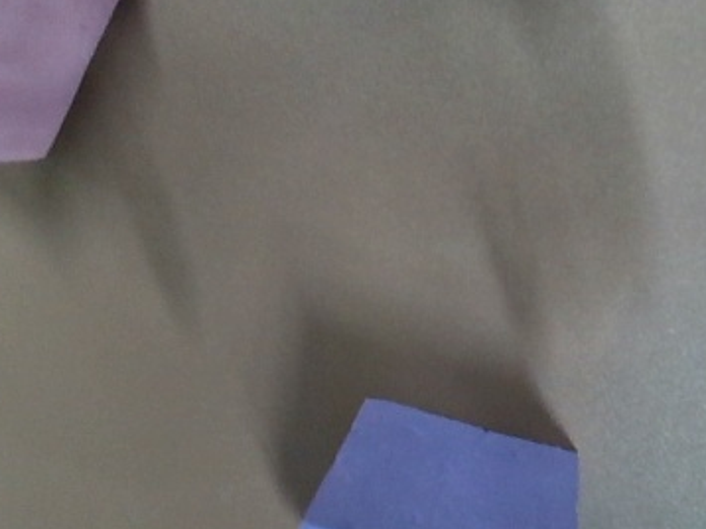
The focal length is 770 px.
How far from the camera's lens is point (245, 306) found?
0.217 metres

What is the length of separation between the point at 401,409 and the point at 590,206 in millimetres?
75

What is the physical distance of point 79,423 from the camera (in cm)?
24.1

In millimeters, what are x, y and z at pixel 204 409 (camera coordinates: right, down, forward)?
(-44, 43, 228)

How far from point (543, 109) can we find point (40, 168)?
0.457 ft

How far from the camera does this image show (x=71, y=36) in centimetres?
19.6

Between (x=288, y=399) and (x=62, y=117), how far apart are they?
9.8 cm

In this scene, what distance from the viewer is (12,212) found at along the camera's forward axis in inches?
9.00

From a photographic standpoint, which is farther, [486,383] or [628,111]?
[486,383]

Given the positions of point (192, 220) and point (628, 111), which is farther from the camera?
point (192, 220)

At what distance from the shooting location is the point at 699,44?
0.562 ft

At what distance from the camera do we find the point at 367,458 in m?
0.183

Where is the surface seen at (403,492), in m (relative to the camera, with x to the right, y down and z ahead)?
(0.012, 0.052, 0.172)

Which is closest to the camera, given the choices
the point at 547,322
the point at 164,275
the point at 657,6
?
the point at 657,6

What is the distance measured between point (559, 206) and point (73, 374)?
15.2 centimetres

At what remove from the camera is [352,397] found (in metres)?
0.215

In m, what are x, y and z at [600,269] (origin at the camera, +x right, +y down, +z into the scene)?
(0.063, 0.001, 0.189)

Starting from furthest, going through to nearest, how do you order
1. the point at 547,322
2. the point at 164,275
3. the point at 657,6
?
the point at 164,275
the point at 547,322
the point at 657,6

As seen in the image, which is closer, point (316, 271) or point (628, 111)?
point (628, 111)

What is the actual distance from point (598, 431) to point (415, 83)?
103mm

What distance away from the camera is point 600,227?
18.7 centimetres

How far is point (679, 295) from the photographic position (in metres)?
0.185
